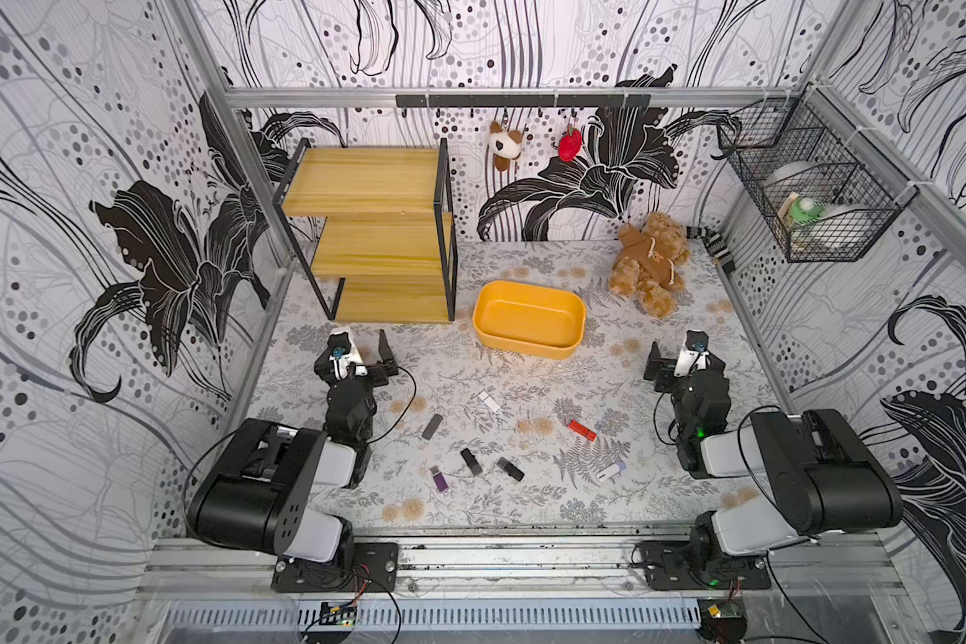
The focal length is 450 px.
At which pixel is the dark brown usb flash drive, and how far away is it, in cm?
(502, 462), 86.3 cm
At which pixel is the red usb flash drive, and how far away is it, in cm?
(579, 427), 90.3 cm
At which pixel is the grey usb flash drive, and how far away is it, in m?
(434, 424), 0.922 m
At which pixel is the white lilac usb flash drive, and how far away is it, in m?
(613, 470), 0.851 m
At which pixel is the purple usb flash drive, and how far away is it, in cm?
(440, 478), 84.7 cm
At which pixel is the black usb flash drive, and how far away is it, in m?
(466, 454), 0.874 m
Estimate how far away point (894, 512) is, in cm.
44.1
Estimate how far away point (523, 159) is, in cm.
108.8
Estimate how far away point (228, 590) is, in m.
0.742
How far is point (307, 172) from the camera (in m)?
0.921
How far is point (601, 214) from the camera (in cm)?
120.4
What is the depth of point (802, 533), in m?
0.455
